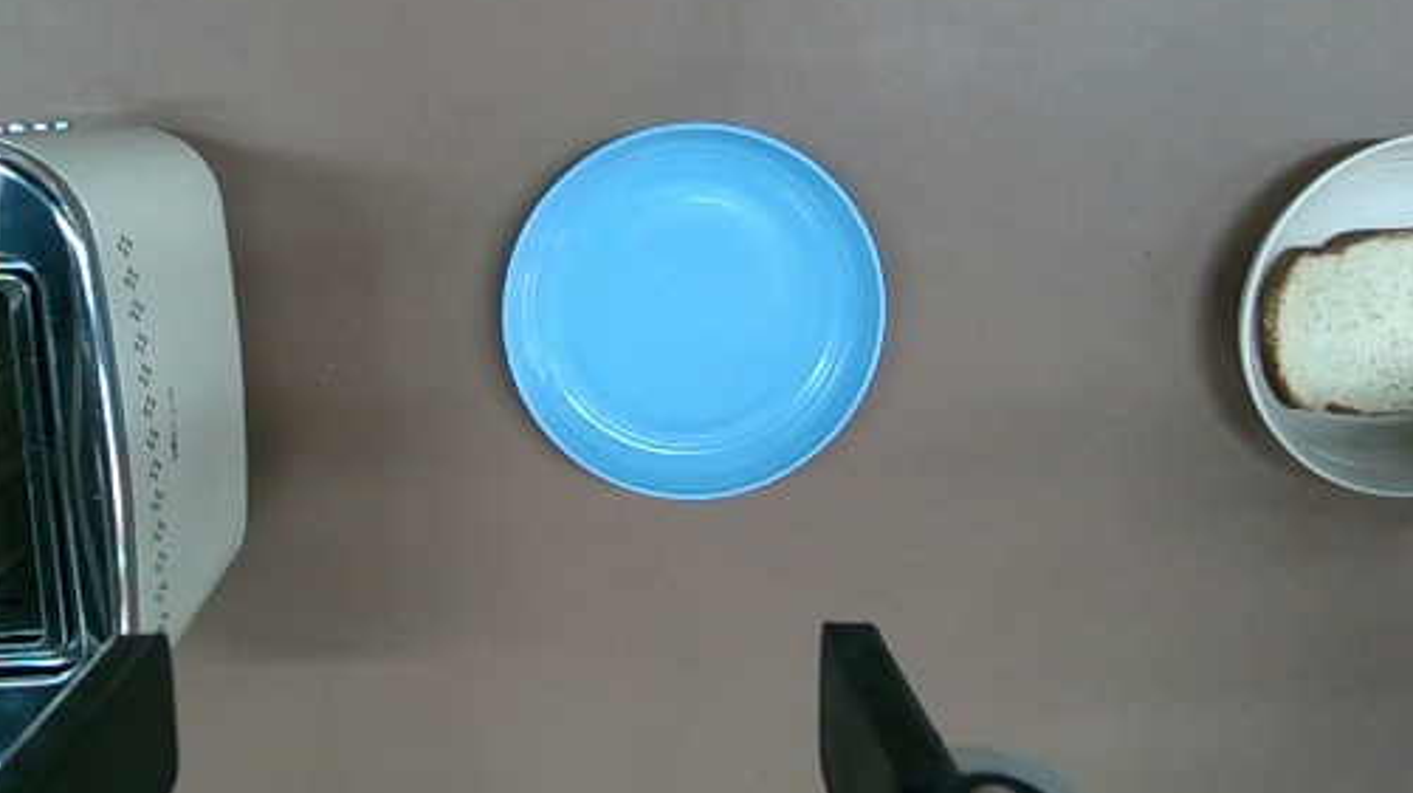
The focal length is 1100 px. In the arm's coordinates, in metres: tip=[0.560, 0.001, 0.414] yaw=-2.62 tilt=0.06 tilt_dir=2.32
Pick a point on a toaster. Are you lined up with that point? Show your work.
Toaster: pixel (29, 269)
Where the gripper would land: (542, 246)
Offset right in the image ≈ -0.183 m
Offset up in the image ≈ 0.022 m (as if seen from straight overhead; perspective puts the point's pixel below the landing spot)
Image right, in the arm's axes = (cos(yaw), sin(yaw)) = (cos(-2.62), sin(-2.62)) = (-0.867, -0.498)
Image up, in the arm's axes = (-sin(yaw), cos(yaw)) = (0.498, -0.867)
Move = offset right * image right + offset up * image up = -0.183 * (-0.867, -0.498) + 0.022 * (0.498, -0.867) = (0.170, 0.072) m
New position = tip + move = (0.560, 0.001) + (0.170, 0.072) = (0.730, 0.073) m
Length of the move = sqrt(0.170^2 + 0.072^2) = 0.185 m
Lined up (within 0.02 m)? 0.185 >= 0.02, so no
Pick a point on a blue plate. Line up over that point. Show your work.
Blue plate: pixel (692, 300)
Where the gripper would land: (542, 246)
Offset right in the image ≈ 0.078 m
Offset up in the image ≈ -0.032 m
Image right, in the arm's axes = (cos(yaw), sin(yaw)) = (cos(-2.62), sin(-2.62)) = (-0.867, -0.498)
Image up, in the arm's axes = (-sin(yaw), cos(yaw)) = (0.498, -0.867)
Move = offset right * image right + offset up * image up = 0.078 * (-0.867, -0.498) + (-0.032) * (0.498, -0.867) = (-0.084, -0.011) m
New position = tip + move = (0.560, 0.001) + (-0.084, -0.011) = (0.476, -0.010) m
Length of the move = sqrt((-0.084)^2 + (-0.011)^2) = 0.085 m
Lined up to begin with (within 0.02 m)? 0.085 >= 0.02, so no
